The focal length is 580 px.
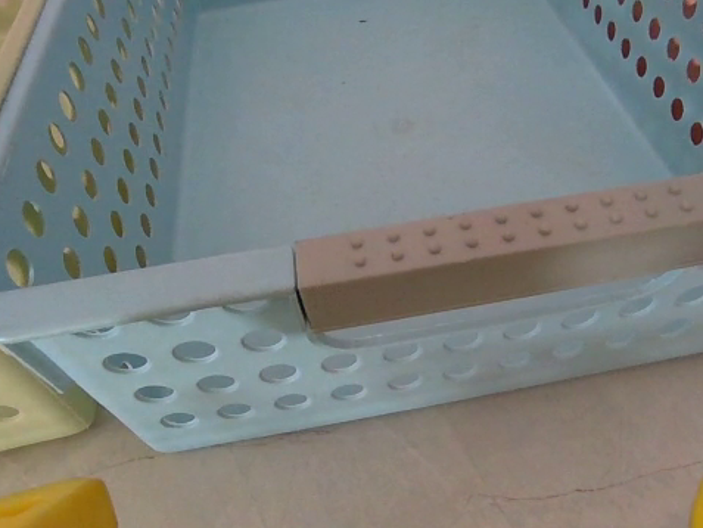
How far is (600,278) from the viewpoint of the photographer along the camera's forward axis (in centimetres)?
10.6

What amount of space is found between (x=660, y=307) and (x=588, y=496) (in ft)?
0.175

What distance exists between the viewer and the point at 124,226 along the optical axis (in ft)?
0.601

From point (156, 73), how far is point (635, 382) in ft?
0.709

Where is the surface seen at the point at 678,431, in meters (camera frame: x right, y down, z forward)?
(0.092, 0.047, 0.154)

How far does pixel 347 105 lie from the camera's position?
10.58 inches

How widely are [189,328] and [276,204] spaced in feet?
0.400

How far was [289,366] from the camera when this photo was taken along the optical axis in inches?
5.23

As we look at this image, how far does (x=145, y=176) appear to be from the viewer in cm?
20.9

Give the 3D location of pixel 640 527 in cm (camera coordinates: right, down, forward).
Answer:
(7.4, 6.7, 13.9)

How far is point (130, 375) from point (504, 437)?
100mm

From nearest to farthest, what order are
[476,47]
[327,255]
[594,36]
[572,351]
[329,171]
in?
[327,255]
[572,351]
[329,171]
[594,36]
[476,47]

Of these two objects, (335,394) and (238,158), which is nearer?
(335,394)

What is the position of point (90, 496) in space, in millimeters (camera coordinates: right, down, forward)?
(-40, 36, 90)

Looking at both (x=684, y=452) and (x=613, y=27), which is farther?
(x=613, y=27)

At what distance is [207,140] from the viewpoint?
26.1 cm

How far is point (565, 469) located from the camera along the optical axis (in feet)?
0.496

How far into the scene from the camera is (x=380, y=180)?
0.233 m

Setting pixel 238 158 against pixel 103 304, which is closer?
pixel 103 304

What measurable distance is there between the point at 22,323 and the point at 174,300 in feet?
0.083

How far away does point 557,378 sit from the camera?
163 millimetres

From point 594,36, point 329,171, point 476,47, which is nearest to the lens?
point 329,171

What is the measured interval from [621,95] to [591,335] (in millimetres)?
150
